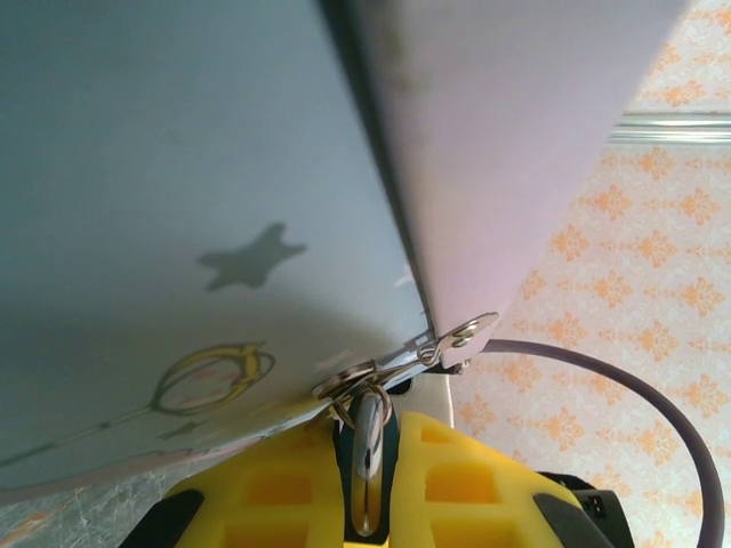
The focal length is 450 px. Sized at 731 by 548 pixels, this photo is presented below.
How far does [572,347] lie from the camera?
0.675 meters

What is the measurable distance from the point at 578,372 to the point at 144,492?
0.635m

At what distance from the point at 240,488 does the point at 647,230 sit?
0.790 m

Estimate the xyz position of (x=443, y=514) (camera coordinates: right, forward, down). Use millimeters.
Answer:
(11, 58, 31)

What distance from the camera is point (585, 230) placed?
715mm

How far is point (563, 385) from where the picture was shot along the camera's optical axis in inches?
26.15

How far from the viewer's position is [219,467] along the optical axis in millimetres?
71

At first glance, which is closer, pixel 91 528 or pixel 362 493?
pixel 362 493

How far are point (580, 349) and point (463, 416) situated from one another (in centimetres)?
20.3

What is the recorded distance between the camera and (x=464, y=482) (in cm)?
7.0

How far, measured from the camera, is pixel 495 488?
2.75 inches

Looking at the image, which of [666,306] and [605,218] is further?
[605,218]

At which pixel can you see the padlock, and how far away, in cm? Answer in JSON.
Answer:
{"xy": [366, 458], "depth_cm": 6.5}

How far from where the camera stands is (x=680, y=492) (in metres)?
0.604

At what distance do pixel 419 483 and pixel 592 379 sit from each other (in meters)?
0.693

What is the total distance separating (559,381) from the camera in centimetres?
66.6

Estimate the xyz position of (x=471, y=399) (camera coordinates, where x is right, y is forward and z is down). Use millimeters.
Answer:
(169, 681, 188)

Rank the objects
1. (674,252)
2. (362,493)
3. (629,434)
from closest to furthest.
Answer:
1. (362,493)
2. (629,434)
3. (674,252)
